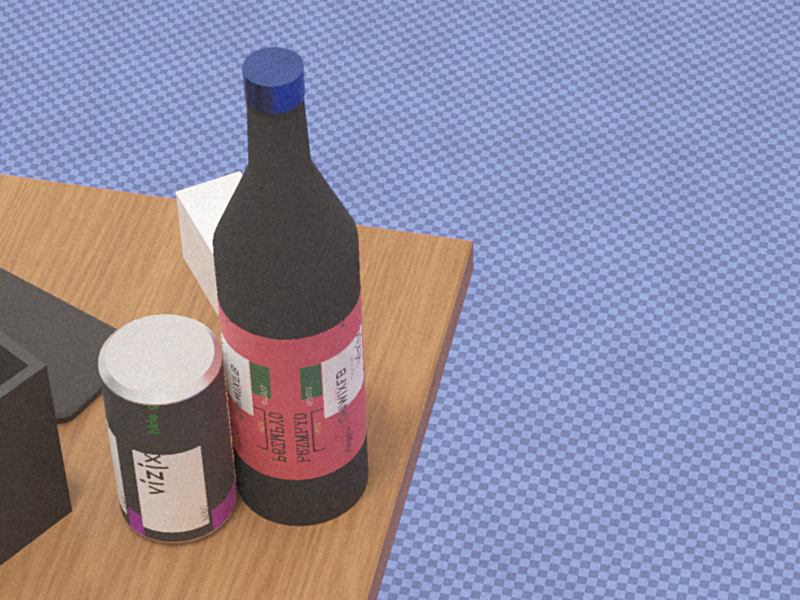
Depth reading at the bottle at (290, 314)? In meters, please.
1.2 m
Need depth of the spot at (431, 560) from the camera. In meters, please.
2.3 m
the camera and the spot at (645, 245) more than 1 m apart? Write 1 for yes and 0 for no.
1
